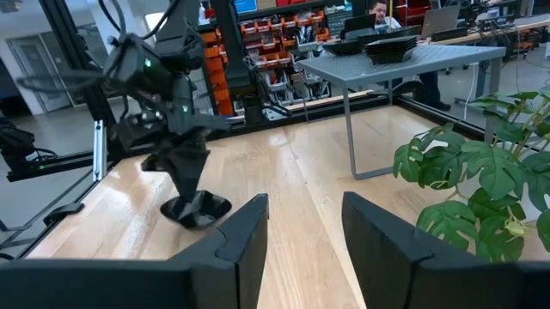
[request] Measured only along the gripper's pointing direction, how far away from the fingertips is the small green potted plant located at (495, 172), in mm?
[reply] Roughly 113 mm.
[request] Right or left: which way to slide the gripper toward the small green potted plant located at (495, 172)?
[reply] I'm going with right.
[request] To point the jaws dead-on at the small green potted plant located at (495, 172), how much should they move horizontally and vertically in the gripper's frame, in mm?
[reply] Move 172 mm right and 38 mm down.
